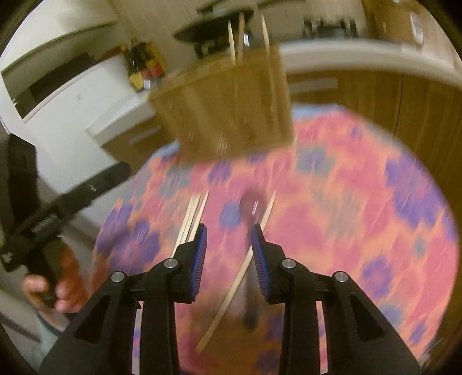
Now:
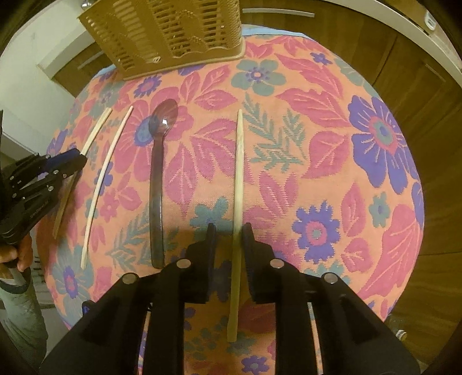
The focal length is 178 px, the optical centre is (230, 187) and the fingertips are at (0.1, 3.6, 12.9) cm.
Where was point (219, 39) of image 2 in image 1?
[278, 131]
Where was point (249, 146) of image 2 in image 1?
[322, 223]
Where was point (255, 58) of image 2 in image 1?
[308, 143]
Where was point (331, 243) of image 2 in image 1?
[388, 282]
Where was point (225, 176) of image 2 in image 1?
[308, 249]
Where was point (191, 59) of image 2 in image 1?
[256, 148]
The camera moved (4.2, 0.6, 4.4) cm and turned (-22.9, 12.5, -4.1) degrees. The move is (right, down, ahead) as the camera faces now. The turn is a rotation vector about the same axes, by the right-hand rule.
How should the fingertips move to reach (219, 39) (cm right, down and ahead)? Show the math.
Same point in image 1: (278, 131)
Lens distortion: too large to triangulate
Estimated depth ≈ 15.0 cm
Right of the camera ≈ -1.2 cm
Down from the camera ≈ -17.0 cm
From the fingertips = (right, down, depth) - fingertips = (-1.2, -17.0, 15.0) - (0.1, 3.6, 12.9) = (-1.3, -20.6, 2.1) cm
Would closing now pinch that exact spot? no
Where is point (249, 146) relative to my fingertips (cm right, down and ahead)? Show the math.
Same point in image 1: (322, 223)
Lens distortion: too large to triangulate
Estimated depth ≈ 14.5 cm
Right of the camera = (x - centre x) * depth / focal length = (249 - 230) * 14.5 / 178 = 1.5 cm
Down from the camera = (y - centre y) * depth / focal length = (146 - 187) * 14.5 / 178 = -3.3 cm
From the fingertips = (right, down, depth) - fingertips = (1.5, -3.3, 14.5) - (0.1, 3.6, 12.9) = (1.4, -6.9, 1.6) cm
Would closing now pinch that exact spot? no
